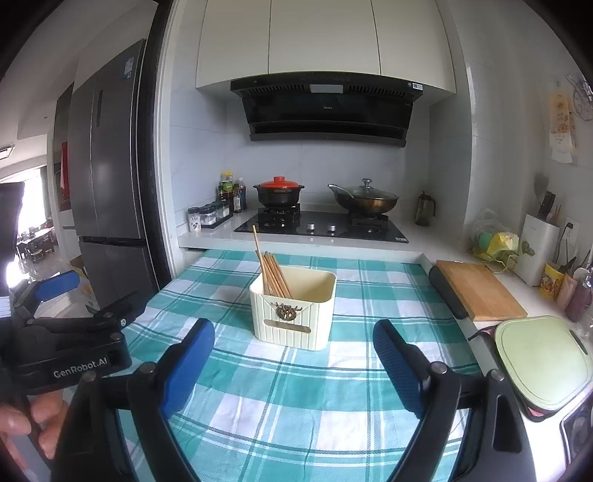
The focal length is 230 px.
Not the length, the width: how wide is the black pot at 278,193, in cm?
20.1 cm
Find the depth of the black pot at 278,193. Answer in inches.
40.8 in
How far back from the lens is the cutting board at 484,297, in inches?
17.5 in
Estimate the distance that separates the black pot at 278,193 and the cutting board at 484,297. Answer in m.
0.925 m
